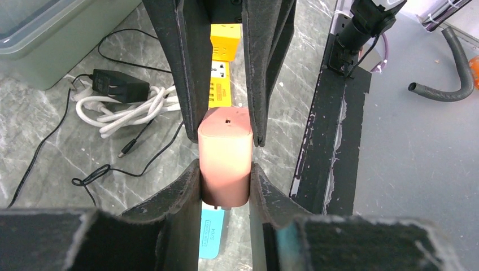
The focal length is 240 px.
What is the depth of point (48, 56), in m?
0.33
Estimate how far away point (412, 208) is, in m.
0.46
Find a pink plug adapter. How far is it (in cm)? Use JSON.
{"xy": [225, 132], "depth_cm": 11.6}
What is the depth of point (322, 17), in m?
0.62
